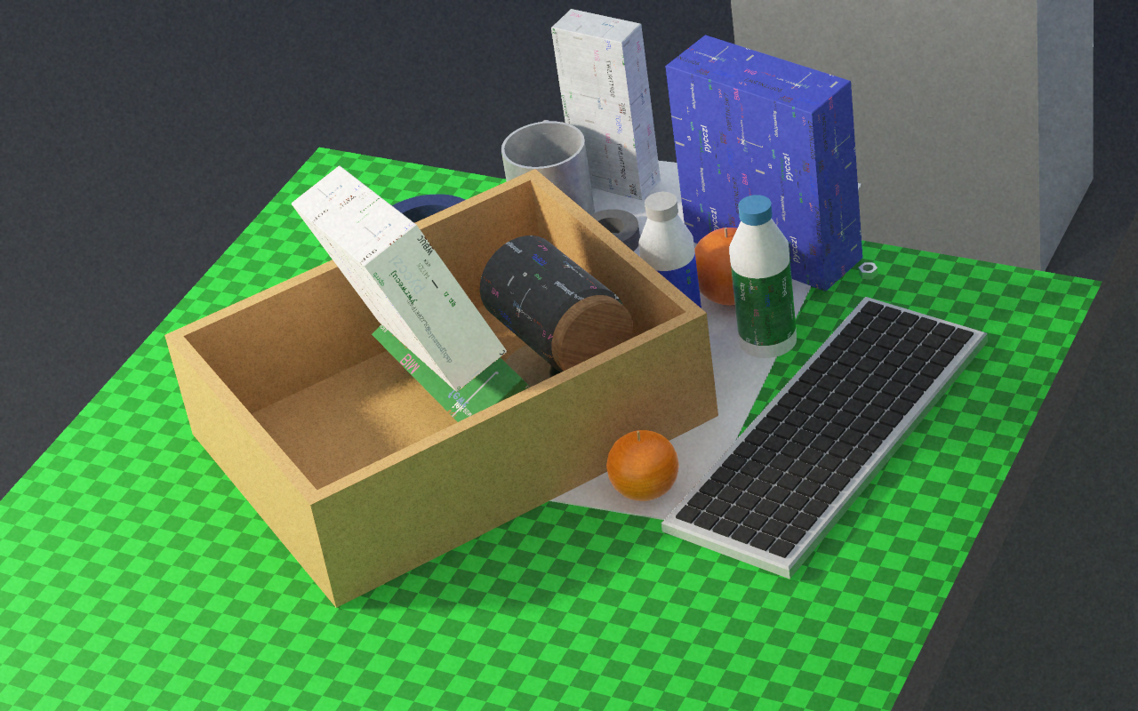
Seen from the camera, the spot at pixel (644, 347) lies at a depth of 2.26 m.
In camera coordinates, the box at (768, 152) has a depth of 2.42 m.
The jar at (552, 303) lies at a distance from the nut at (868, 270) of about 0.37 m.
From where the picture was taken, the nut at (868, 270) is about 2.50 m away.
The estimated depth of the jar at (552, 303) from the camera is 2.30 m.
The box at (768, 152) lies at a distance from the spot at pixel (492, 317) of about 0.32 m.
